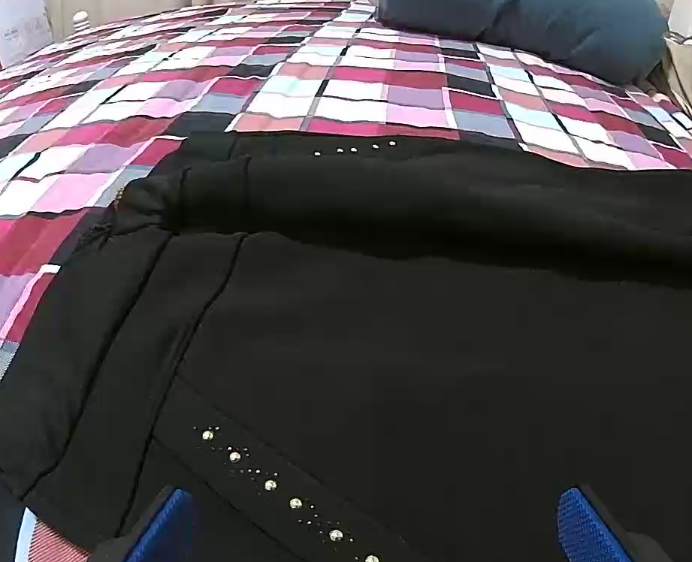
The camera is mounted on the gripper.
Q: Range to the point at (100,446) (centimetres)? Use a full sentence.
A: The point at (100,446) has a depth from the camera of 18.8 cm.
Q: How far does the point at (265,184) sit from the point at (593,370) (centimetres)? Use a full sentence.
A: Taking depth into account, the point at (593,370) and the point at (265,184) are 22.4 cm apart.
Q: Identify the one closer to the camera: the point at (197,86) or the point at (102,294). Use a full sentence.
A: Of the point at (197,86) and the point at (102,294), the one in front from the camera's view is the point at (102,294).
Q: I need to know which is nearer the camera, the point at (31,118) or the point at (593,370). Use a full sentence.
A: Looking at the point at (31,118) and the point at (593,370), the camera sits closer to the point at (593,370).
Q: does the point at (3,231) exceed 60 cm in distance from the camera
Return a boolean.
A: False
Q: Camera distance of the point at (265,184) (centimetres)? Use a full sentence.
A: The distance between the lens and the point at (265,184) is 28.9 cm.
